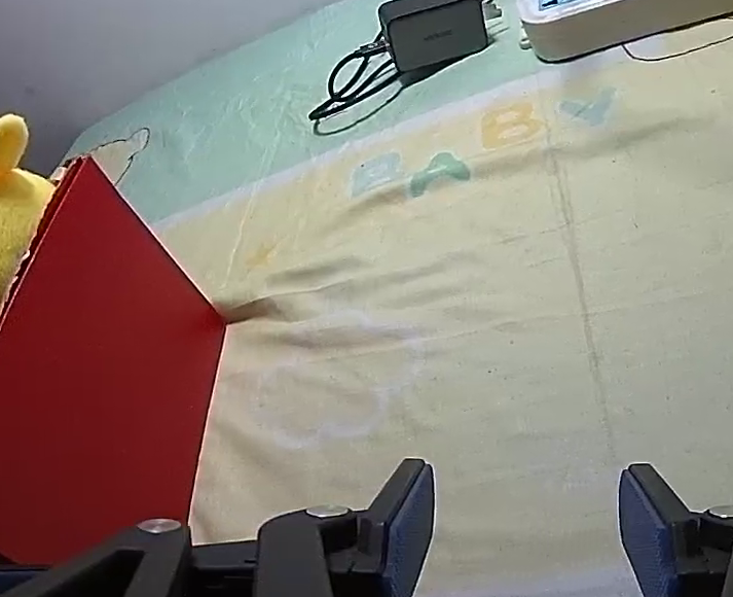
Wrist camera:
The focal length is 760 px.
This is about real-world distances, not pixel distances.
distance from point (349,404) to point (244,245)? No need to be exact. about 18 centimetres
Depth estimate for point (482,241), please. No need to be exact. about 38 centimetres
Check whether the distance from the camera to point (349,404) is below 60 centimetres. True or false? true
